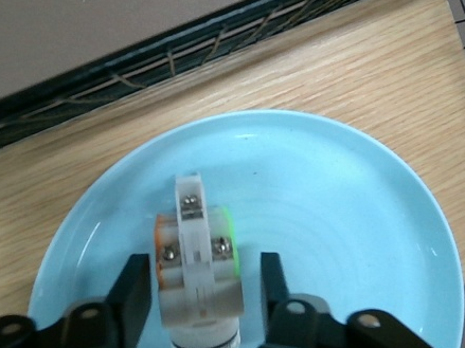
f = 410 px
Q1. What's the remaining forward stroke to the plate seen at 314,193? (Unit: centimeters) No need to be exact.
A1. 2 centimeters or so.

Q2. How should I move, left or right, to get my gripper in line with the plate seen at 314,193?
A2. Should be right.

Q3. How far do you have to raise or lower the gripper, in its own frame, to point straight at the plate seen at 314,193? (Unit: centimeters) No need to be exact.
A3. Shift 3 centimeters up.

